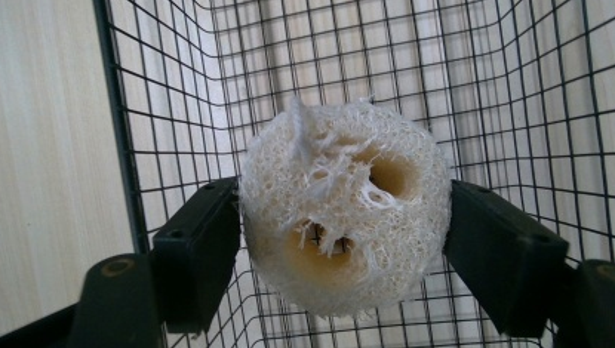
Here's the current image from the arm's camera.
Operator: Is pixel x=317, y=188 farther from the camera than pixel x=71, y=101, or is it the other way around? Use a full sentence.
Robot: Depth comparison of pixel x=317, y=188 and pixel x=71, y=101: the farther is pixel x=71, y=101.
Operator: Is pixel x=82, y=122 at less than 37 centimetres from the camera?
Robot: yep
Operator: At what distance from the camera does pixel x=307, y=211 appear? Use a full sentence.
Robot: The range from the camera to pixel x=307, y=211 is 7.3 centimetres.
Operator: How far is pixel x=606, y=142 from me, looking through this camera? Use a full sentence.
Robot: The estimated depth of pixel x=606, y=142 from the camera is 15.2 centimetres.
